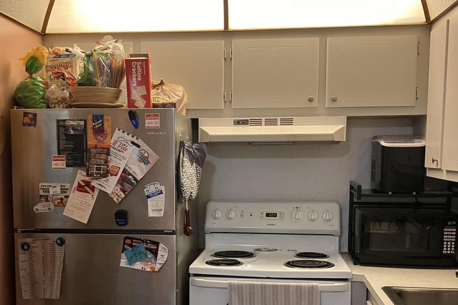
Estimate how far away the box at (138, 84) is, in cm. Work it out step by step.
Edges: (137, 54), (140, 108)
Actual size: about 25.6 cm
Size in pixels = sqrt((140 - 137)^2 + (108 - 54)^2) = 54 px
Focal length: about 560 px
Depth = focal length * actual size / size in pixels = 560 * 25.6 / 54 = 265.5 cm
